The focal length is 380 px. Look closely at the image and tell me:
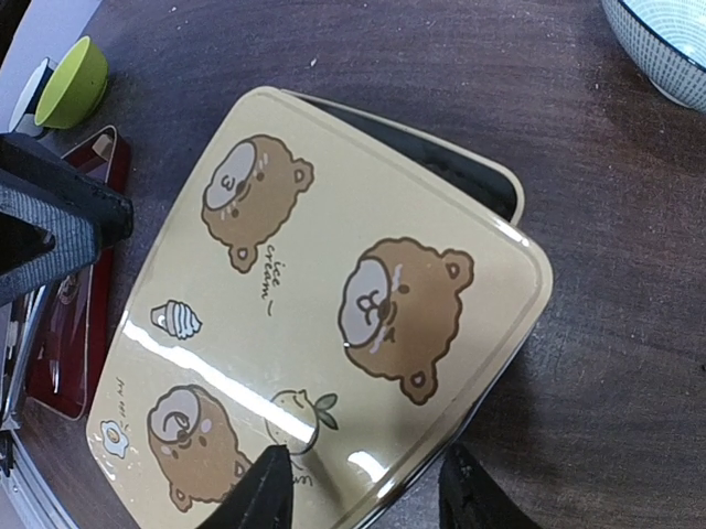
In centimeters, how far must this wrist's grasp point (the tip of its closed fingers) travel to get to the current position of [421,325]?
4.1

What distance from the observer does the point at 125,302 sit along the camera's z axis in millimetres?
227

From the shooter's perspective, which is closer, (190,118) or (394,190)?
(394,190)

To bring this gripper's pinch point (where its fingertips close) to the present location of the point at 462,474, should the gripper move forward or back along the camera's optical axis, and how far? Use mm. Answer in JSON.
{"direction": "back", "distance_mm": 19}

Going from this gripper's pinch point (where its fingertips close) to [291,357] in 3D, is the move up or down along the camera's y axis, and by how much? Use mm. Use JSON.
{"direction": "up", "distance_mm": 27}

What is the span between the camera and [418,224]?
0.312 ft

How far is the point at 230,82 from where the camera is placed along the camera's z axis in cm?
23.1

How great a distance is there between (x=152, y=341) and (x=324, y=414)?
0.074 m

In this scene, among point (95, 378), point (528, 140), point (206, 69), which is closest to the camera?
point (528, 140)

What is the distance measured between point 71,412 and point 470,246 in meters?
0.304

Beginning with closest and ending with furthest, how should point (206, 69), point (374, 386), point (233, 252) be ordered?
point (374, 386) → point (233, 252) → point (206, 69)

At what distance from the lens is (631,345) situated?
117mm

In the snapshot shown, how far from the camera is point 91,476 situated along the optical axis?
217 mm

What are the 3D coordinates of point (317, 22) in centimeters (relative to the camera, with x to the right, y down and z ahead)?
(-2.7, -15.9, 21.3)

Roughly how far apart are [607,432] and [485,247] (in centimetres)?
9.9

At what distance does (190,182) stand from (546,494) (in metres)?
0.185

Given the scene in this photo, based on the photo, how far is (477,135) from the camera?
0.517 ft

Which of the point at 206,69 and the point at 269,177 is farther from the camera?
the point at 206,69

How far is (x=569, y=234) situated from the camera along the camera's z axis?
13.5cm

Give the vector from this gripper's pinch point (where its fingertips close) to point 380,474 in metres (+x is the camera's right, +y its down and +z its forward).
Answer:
(0.004, 0.004, 0.000)

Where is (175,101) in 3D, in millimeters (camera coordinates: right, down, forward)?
(-144, -126, 253)

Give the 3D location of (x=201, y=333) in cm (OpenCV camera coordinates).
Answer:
(-5.3, 2.4, 11.8)

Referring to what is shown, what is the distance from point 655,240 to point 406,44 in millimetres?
160

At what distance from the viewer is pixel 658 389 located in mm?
108

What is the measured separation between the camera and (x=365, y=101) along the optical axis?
0.184 m

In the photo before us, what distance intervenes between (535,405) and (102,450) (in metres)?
0.193

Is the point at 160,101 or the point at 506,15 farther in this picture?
the point at 160,101
